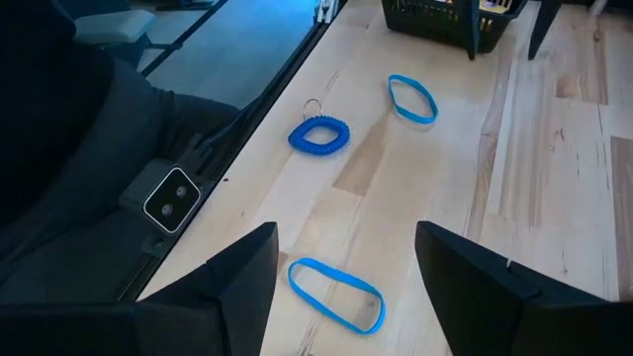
How far would my fingertips travel in a straight line to get to the blue coil at x=319, y=122 in inches? Answer: 8.8 in
